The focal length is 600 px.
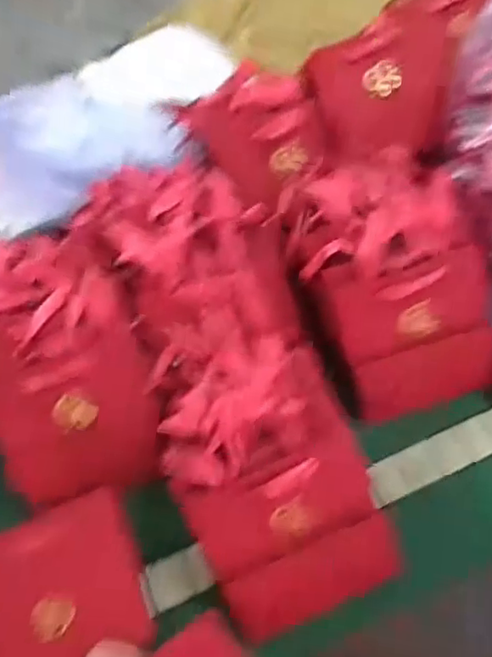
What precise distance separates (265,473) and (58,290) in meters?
0.25

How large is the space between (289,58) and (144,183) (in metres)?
0.36

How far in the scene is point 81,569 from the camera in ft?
1.71

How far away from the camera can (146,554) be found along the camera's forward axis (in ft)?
1.75

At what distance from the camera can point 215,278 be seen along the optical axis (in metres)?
0.58

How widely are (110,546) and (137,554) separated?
25 millimetres

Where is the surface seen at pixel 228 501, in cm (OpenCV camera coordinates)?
(-1.2, 13.6, 46.4)

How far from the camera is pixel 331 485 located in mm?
469

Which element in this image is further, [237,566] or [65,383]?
[65,383]

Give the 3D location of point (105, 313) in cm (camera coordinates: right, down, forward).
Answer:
(-12.3, -1.1, 56.3)

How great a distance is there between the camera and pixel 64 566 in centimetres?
52.0

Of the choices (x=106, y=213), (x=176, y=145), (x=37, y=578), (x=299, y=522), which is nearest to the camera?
(x=299, y=522)

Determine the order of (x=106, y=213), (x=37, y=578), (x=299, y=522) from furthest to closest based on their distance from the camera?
(x=106, y=213) → (x=37, y=578) → (x=299, y=522)

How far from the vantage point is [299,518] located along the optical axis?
46.3 centimetres

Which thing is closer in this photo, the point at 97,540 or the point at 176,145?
the point at 97,540

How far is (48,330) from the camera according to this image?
0.56m

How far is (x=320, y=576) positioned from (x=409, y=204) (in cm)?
33.6

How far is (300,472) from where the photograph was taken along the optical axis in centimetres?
46.6

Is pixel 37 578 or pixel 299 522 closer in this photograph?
pixel 299 522

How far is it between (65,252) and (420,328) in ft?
1.12

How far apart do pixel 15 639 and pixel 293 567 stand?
22.9cm

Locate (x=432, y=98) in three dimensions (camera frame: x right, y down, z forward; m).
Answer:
(0.231, -0.279, 0.742)

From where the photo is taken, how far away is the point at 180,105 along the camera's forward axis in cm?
80.0
